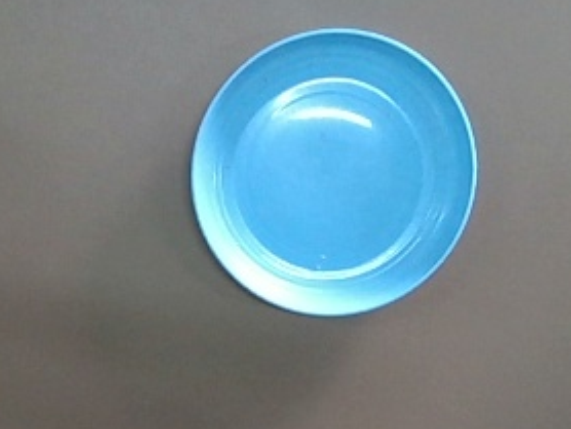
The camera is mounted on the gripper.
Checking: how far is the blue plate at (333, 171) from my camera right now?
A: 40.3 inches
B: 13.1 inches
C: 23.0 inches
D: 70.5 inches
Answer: C
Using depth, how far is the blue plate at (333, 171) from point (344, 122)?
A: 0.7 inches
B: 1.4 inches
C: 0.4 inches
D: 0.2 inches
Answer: B
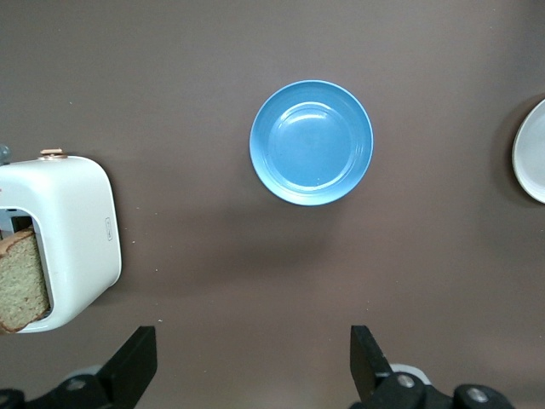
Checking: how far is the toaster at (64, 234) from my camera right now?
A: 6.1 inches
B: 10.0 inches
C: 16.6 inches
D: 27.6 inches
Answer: C
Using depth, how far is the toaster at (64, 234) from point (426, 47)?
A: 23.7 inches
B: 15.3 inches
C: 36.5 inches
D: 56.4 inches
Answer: A
